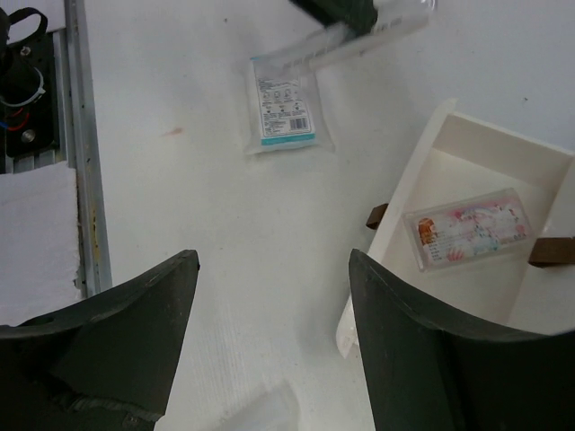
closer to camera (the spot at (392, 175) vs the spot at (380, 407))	spot at (380, 407)
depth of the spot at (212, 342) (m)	0.374
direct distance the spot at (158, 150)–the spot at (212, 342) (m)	0.249
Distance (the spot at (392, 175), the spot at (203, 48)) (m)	0.317
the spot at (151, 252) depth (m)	0.411
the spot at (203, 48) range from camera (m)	0.492
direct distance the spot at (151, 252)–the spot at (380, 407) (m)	0.361
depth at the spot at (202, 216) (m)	0.417
